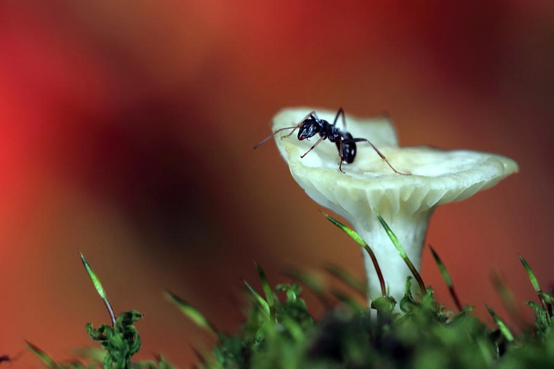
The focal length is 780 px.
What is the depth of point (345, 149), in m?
0.08
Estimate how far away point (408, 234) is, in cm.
7.4
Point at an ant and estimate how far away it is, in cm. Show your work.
Location: (330, 134)
Endpoints: (277, 130), (407, 174)
Size in pixels = √((407 - 277)² + (174 - 130)²) = 137 px
Physical size ≈ 1.4 cm
Distance = focal length · physical size / size in pixels = 780 · 1.4 / 137 = 8.0 cm
